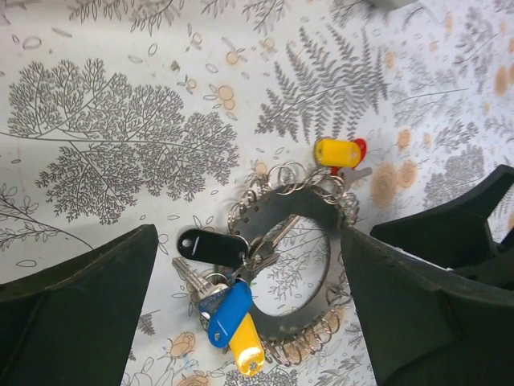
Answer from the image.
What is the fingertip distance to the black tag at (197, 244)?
approximately 7.1 centimeters
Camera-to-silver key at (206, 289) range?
approximately 22.0 centimeters
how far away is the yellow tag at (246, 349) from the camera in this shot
approximately 22.0 centimeters
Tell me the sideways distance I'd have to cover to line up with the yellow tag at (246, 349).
0.1 centimeters left
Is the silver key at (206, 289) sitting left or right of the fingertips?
left
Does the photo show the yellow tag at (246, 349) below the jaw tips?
yes
